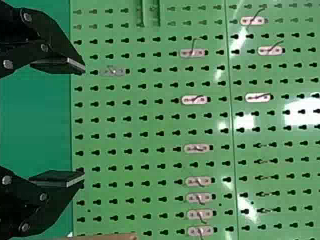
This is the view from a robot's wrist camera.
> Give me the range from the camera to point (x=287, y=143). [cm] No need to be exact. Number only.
74
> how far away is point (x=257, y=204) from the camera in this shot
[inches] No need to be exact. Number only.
29
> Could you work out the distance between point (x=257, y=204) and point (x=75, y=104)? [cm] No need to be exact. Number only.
72
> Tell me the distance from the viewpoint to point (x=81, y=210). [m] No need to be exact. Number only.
0.74
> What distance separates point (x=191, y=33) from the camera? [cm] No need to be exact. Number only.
76
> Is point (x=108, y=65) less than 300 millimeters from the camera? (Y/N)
N
